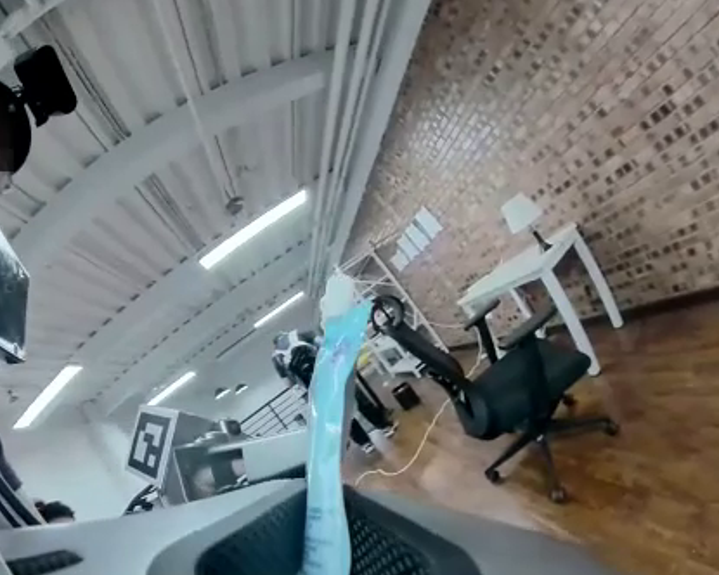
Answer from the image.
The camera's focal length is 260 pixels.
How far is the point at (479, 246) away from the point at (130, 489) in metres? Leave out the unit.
5.76
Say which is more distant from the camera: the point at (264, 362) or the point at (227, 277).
point at (264, 362)
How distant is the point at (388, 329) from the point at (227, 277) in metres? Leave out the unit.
3.49
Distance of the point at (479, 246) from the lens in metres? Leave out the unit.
2.26
